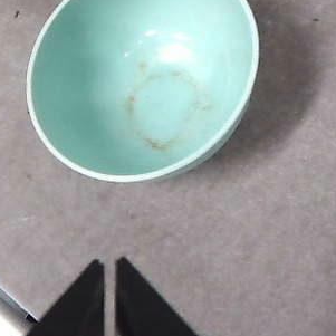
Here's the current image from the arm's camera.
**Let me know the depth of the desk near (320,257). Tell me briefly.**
About 0.256 m.

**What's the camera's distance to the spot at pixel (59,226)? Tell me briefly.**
The depth is 0.296 m.

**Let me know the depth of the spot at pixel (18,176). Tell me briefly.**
Somewhere near 0.312 m.

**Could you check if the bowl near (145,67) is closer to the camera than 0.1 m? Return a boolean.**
False

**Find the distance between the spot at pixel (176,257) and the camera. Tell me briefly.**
It's 0.274 m away.

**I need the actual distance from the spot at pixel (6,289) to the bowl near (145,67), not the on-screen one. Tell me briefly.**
Around 0.158 m.

